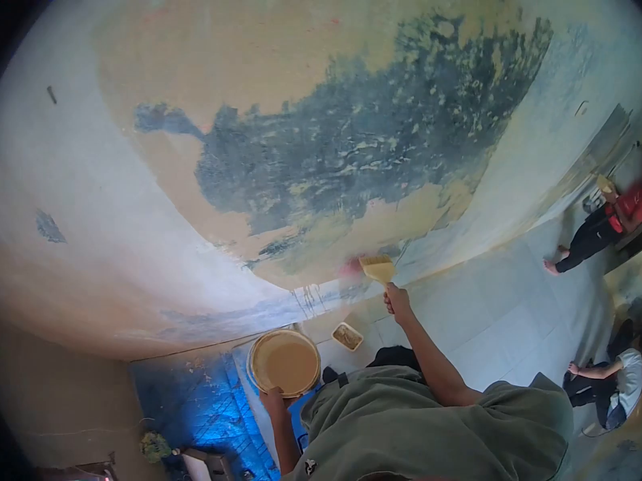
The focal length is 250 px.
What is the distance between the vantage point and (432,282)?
5.161 ft

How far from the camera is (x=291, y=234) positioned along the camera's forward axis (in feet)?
1.982

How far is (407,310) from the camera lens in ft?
1.811

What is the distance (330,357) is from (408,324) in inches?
36.83

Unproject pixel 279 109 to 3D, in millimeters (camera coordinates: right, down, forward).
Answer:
(-61, -184, 310)

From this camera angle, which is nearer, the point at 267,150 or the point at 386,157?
the point at 267,150

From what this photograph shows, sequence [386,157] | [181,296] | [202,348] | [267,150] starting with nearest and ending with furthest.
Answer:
[267,150]
[386,157]
[181,296]
[202,348]

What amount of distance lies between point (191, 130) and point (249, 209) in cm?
21.5

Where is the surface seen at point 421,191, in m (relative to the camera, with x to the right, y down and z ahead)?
(0.265, -0.133, 0.607)

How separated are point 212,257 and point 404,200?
51.9 centimetres

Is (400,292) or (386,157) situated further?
(400,292)

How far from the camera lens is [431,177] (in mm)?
564

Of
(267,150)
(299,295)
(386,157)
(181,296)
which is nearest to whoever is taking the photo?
(267,150)

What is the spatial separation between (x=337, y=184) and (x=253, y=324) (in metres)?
0.973

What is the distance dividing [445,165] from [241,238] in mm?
521

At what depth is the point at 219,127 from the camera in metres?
0.303

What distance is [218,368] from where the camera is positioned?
1.310 meters

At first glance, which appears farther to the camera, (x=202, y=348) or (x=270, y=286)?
(x=202, y=348)

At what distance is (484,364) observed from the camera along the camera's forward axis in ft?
4.003

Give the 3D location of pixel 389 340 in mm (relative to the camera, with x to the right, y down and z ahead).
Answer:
(395, 588, 1319)

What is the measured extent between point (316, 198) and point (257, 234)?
0.162 meters

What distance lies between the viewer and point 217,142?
32.6cm

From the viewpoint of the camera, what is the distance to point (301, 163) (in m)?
0.420
